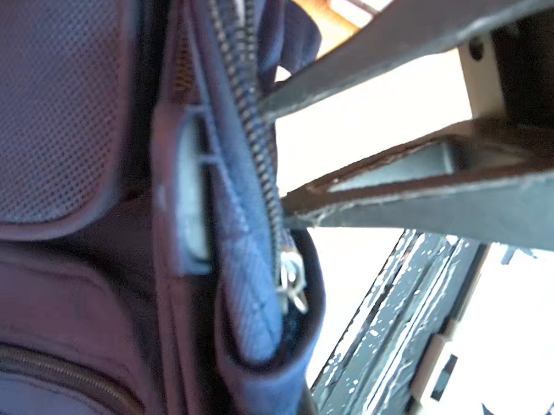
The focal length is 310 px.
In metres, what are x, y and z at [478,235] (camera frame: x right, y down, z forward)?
(0.042, 0.005, 0.066)

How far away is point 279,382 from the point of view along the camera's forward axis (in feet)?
0.197

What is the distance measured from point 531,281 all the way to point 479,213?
1.434 ft

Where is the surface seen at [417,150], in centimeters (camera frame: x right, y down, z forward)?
(4.4, -1.7, 9.6)

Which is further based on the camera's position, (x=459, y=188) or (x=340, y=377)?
(x=340, y=377)

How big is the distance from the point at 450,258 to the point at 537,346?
0.588 ft

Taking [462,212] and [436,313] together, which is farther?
[436,313]

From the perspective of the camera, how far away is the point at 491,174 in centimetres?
6.4

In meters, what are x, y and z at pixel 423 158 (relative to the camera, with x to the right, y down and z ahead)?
(0.046, -0.015, 0.097)

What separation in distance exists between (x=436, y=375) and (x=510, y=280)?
0.484 feet

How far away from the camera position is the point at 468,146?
0.301 ft

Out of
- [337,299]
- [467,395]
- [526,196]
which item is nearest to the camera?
[526,196]

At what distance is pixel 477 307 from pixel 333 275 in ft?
0.630

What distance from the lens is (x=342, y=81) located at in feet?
0.202

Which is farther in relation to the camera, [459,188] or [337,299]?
[337,299]

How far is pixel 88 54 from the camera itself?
6.2 centimetres

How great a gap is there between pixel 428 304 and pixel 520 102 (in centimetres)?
30.5

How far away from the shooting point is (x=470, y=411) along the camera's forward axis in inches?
15.17

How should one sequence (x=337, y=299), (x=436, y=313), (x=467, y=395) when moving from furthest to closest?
(x=467, y=395) → (x=436, y=313) → (x=337, y=299)

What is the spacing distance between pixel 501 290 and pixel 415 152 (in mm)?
378

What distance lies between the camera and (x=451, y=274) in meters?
0.357

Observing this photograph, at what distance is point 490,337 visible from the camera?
1.259ft

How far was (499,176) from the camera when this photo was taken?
62mm
